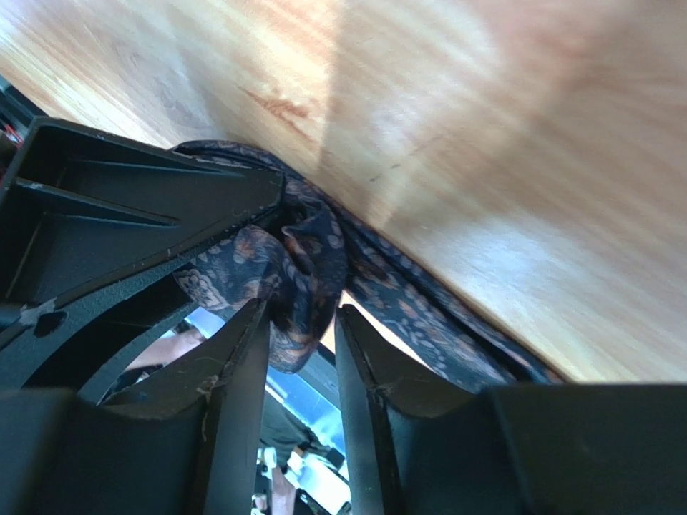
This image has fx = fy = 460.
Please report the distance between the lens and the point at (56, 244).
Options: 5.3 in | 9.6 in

5.3 in

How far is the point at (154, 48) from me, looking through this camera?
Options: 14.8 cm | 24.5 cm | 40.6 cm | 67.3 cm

14.8 cm

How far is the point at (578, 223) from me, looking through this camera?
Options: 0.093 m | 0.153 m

0.093 m

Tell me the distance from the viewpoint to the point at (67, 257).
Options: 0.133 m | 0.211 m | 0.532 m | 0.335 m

0.133 m

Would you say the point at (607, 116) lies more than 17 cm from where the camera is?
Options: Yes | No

No

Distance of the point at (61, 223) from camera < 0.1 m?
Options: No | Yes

No

